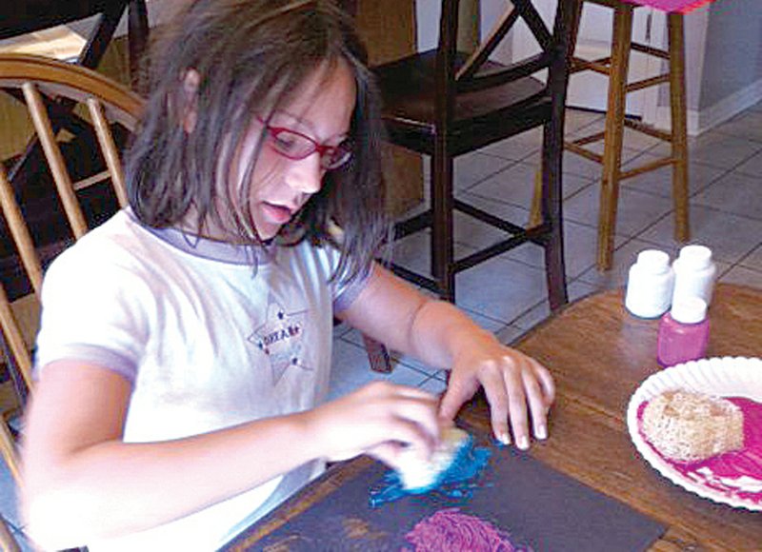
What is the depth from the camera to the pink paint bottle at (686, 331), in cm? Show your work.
Opposite edges: (682, 297), (682, 363)
Physical size across the view ≈ 6.9 cm
Size in the image = 363 - 297 = 66 px
Focal length ≈ 960 px
Depth = focal length × physical size / size in the image = 960 × 6.9 / 66 = 100.4 cm
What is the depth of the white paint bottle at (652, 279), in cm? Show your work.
Opposite edges: (654, 249), (645, 319)
Physical size across the view ≈ 7.9 cm
Size in the image = √((654 - 645)² + (319 - 249)²) = 71 px
Depth = focal length × physical size / size in the image = 960 × 7.9 / 71 = 106.8 cm
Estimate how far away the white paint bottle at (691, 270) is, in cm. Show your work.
Opposite edges: (706, 246), (706, 303)
Physical size across the view ≈ 6.3 cm
Size in the image = 303 - 246 = 57 px
Depth = focal length × physical size / size in the image = 960 × 6.3 / 57 = 106.1 cm
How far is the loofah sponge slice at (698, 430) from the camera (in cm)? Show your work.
Opposite edges: (639, 426), (743, 426)
Physical size across the view ≈ 9.3 cm
Size in the image = 743 - 639 = 104 px
Depth = focal length × physical size / size in the image = 960 × 9.3 / 104 = 85.8 cm
